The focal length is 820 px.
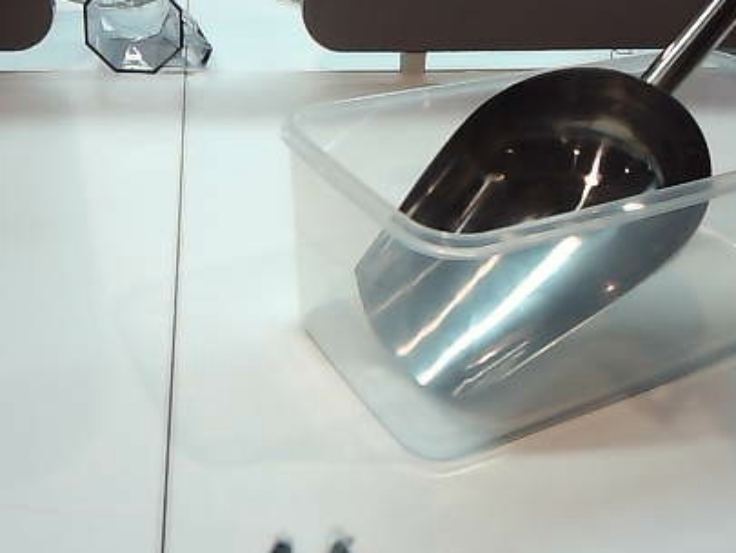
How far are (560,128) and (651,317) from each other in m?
0.093

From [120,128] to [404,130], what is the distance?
0.303m

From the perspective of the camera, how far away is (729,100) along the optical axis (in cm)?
44.1

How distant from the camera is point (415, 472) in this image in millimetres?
330

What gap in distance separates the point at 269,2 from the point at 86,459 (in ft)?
2.389

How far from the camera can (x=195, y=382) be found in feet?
1.216

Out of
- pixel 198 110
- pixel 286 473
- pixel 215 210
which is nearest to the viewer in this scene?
pixel 286 473

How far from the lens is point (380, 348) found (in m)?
0.335

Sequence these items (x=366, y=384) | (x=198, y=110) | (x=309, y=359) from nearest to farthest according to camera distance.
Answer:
(x=366, y=384), (x=309, y=359), (x=198, y=110)

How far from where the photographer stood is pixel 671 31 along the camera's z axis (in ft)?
2.466

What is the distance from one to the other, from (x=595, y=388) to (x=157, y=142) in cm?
36.9

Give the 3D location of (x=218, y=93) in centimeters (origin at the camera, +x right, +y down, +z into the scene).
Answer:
(-12.3, -15.1, 68.2)

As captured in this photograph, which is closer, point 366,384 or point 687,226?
point 687,226

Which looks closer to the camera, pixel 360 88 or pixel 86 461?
pixel 86 461

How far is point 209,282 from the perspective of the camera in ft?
1.442

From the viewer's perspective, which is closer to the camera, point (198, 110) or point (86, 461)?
point (86, 461)

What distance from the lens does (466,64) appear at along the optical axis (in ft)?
2.582

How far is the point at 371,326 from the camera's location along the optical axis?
333 mm

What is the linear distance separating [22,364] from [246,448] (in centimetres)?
11.6

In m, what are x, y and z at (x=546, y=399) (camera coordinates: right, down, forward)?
(0.075, 0.052, 0.348)

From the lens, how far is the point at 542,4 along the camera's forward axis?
28.27 inches

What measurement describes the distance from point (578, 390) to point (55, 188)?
0.349m

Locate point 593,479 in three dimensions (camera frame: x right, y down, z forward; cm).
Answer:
(9.0, 8.1, 33.0)
